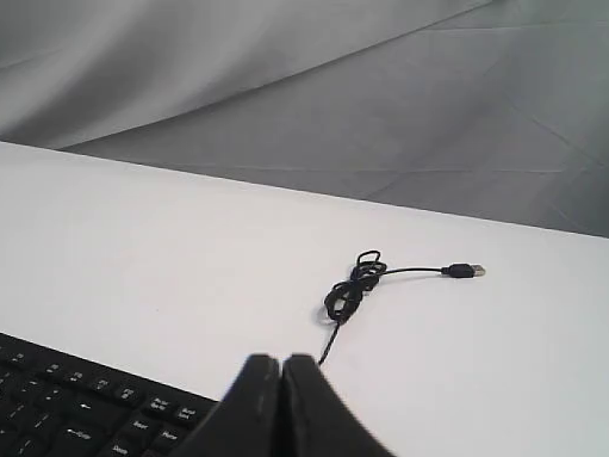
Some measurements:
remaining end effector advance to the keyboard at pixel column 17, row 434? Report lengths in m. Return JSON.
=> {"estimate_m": 0.181}
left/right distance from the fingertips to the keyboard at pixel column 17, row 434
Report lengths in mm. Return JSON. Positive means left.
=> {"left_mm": 144}
